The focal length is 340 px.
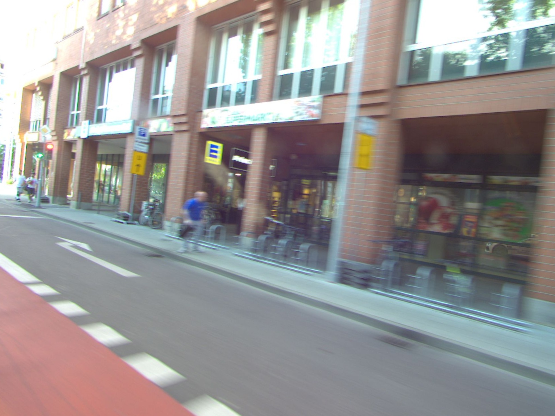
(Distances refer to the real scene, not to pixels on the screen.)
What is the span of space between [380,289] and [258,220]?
448 centimetres

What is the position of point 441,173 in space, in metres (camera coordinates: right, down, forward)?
(5.15, -1.05, 10.52)

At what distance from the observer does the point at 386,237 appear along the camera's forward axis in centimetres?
777

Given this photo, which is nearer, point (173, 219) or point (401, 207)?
point (173, 219)

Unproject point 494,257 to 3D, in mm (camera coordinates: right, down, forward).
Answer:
(7794, 1701, 11827)

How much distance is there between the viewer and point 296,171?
567 inches

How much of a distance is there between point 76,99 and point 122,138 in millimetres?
7163

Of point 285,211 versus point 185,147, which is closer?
point 185,147

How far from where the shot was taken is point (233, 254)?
965 centimetres

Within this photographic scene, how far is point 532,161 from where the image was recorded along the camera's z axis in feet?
30.0

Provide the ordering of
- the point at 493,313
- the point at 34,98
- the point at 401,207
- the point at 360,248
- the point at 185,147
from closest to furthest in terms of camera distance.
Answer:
1. the point at 493,313
2. the point at 360,248
3. the point at 185,147
4. the point at 401,207
5. the point at 34,98

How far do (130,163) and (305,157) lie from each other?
7.01m

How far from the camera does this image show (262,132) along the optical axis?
34.3 ft

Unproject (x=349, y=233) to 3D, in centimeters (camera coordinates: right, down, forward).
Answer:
(171, 57, 800)

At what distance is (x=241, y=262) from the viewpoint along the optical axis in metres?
8.76

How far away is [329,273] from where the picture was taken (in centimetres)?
843

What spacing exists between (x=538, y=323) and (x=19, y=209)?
66.3 feet

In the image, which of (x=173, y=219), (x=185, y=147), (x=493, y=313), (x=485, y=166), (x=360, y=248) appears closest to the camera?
(x=493, y=313)

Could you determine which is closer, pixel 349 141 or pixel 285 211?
pixel 349 141

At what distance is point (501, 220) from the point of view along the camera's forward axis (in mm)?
9493

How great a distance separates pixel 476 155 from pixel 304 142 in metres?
5.37

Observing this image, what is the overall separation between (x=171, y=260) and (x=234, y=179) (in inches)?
457

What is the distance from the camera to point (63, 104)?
21220 mm
